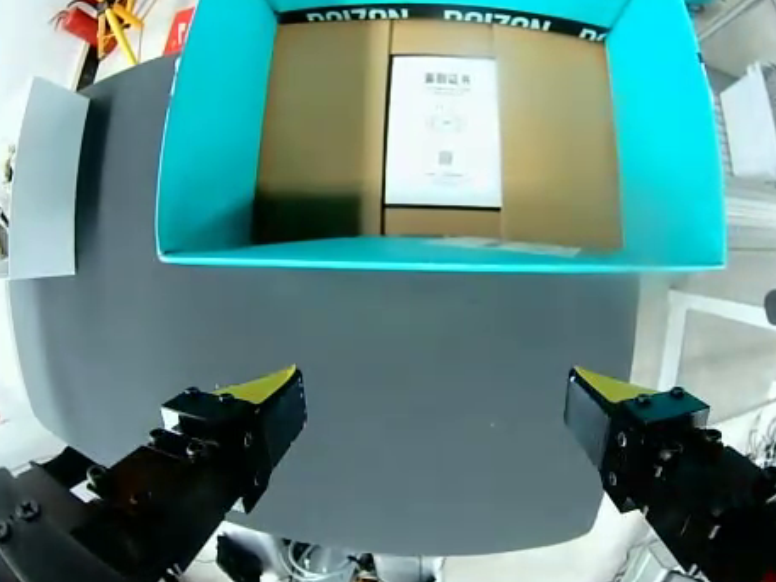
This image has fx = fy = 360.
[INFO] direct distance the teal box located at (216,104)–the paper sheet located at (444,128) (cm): 22.0
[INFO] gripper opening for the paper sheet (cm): 11.1
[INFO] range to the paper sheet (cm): 34.7
